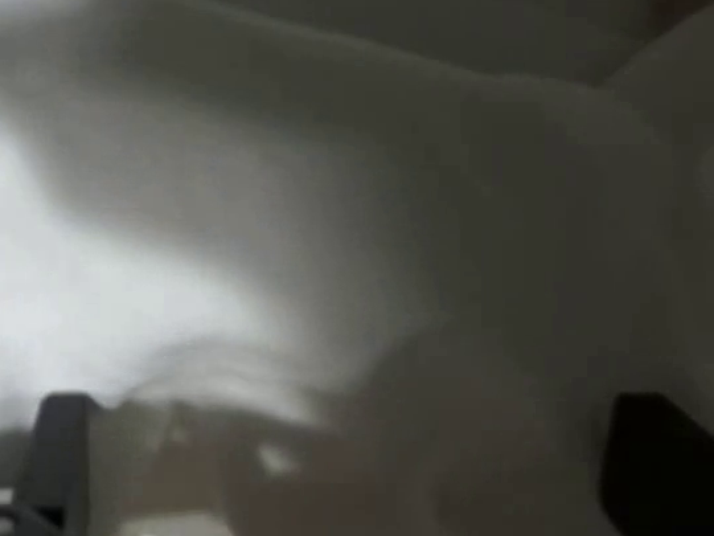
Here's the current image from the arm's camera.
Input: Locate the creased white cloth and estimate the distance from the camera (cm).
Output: (164, 250), 14.7 centimetres
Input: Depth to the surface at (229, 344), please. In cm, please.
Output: 15.4 centimetres
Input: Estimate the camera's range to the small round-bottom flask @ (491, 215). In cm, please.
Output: not in frame
